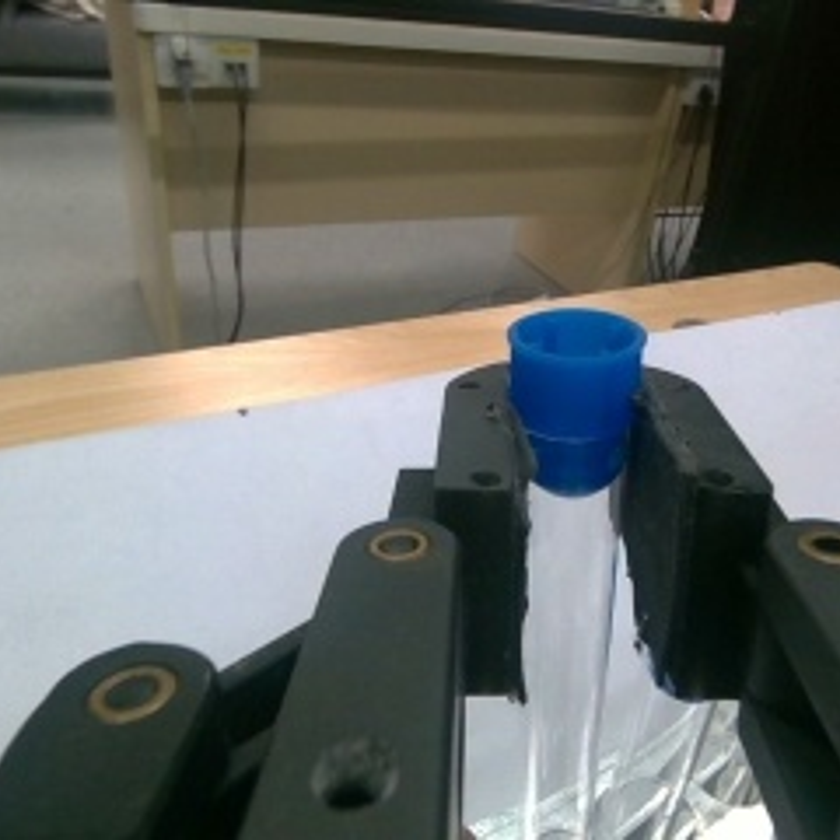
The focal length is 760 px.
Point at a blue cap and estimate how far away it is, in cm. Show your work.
Position in the image: (575, 400)
Opposite edges: (577, 309), (577, 495)
Span in pixels = 495 - 309 = 186 px
Actual span ≈ 2.5 cm
Depth = focal length * actual span / span in pixels = 760 * 2.5 / 186 = 10.2 cm
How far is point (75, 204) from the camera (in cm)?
246.0
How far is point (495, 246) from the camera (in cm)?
245.8
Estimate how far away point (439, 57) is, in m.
1.52
